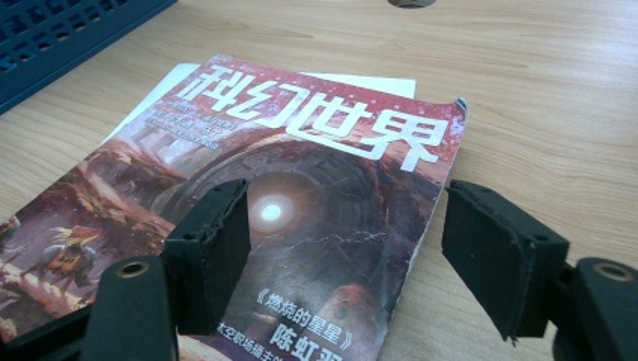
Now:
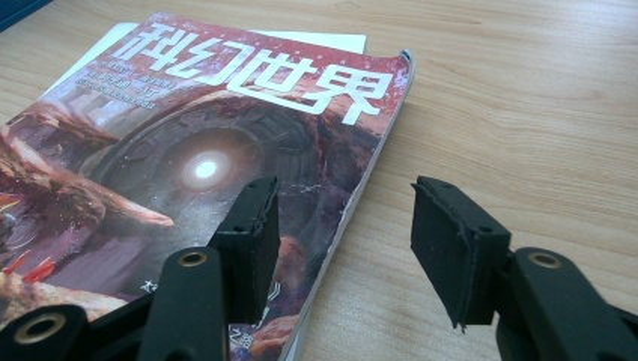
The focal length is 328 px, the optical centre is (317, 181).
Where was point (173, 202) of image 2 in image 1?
hidden
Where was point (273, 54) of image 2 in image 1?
[328, 98]
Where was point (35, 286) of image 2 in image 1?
hidden
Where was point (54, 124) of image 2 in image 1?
[127, 161]
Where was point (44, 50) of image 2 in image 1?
[110, 86]
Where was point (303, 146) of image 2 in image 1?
[364, 192]
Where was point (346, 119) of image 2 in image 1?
[405, 166]
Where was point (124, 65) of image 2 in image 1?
[187, 105]
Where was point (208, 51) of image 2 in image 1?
[265, 94]
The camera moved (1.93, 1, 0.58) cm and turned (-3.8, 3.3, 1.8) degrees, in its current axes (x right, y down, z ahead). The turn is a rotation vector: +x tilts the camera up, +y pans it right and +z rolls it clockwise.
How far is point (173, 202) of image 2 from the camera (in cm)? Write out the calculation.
Same point in image 1: hidden, so can't triangulate
Estimated depth ≈ 13.4 cm
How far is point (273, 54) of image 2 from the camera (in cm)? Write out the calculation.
Same point in image 1: (328, 98)
Lens distortion: small
Without the rotation = (328, 98) rotated by (3.8, -3.3, -1.8) degrees = (306, 74)
Disparity in x = 306 - 273 = 33 px
Pixels from centre = 306 - 317 = -11 px
Depth = (focal length * move right - pixels from centre * move ahead) / disparity = (328 * 1.93 - (-11) * 0.58) / 33 = (633.04 - (-6.38)) / 33 = 639.42 / 33 = 19.4 cm
